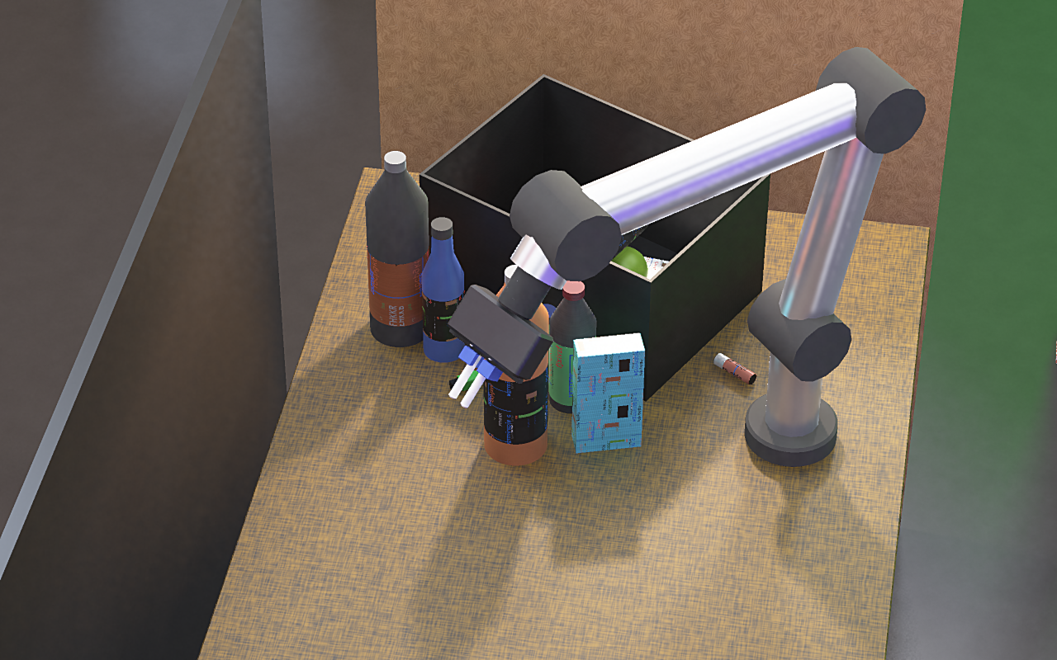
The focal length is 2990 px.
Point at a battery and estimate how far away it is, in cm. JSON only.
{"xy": [735, 369], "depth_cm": 425.0}
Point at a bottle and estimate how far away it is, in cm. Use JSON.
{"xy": [564, 332], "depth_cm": 410.8}
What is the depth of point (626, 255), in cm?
429.2
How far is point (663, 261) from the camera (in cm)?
439.7
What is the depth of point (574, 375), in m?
4.078
